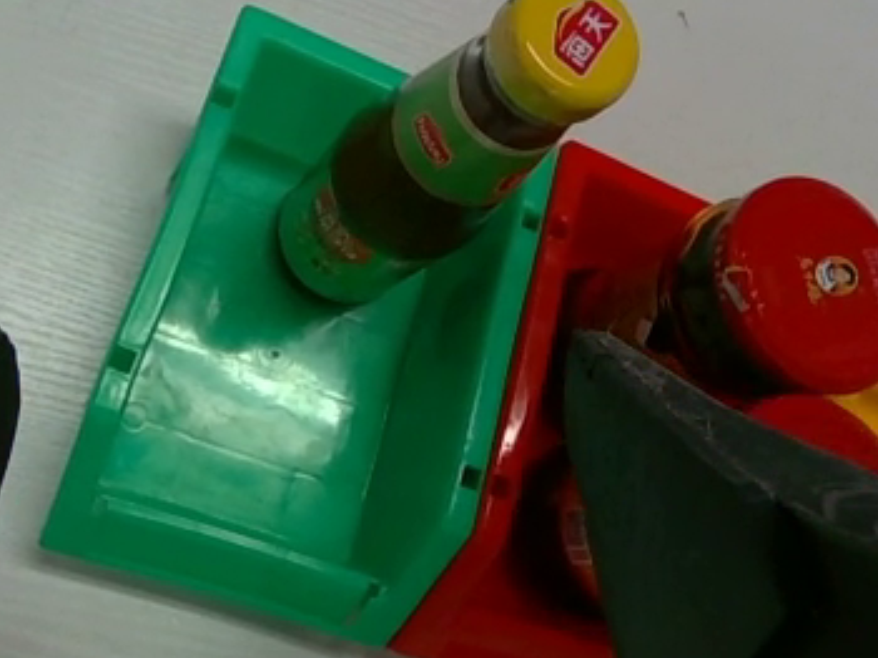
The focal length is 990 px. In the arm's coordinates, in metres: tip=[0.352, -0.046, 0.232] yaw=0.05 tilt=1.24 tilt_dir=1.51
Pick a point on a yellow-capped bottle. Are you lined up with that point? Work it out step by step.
Yellow-capped bottle: pixel (427, 164)
Going straight down, the gripper lands at: (115, 479)
Offset right in the picture: about 0.061 m
Offset up in the picture: about 0.071 m
Picture right, in the arm's axes = (cos(yaw), sin(yaw)) = (cos(0.05), sin(0.05)) = (0.999, 0.050)
Picture up, in the arm's axes = (-sin(yaw), cos(yaw)) = (-0.050, 0.999)
Move = offset right * picture right + offset up * picture up = 0.061 * (0.999, 0.050) + 0.071 * (-0.050, 0.999) = (0.057, 0.074) m
Target = tip + move = (0.352, -0.046) + (0.057, 0.074) = (0.409, 0.028) m
Length of the move = sqrt(0.057^2 + 0.074^2) = 0.093 m
Lined up (within 0.02 m)? 0.093 >= 0.02, so no
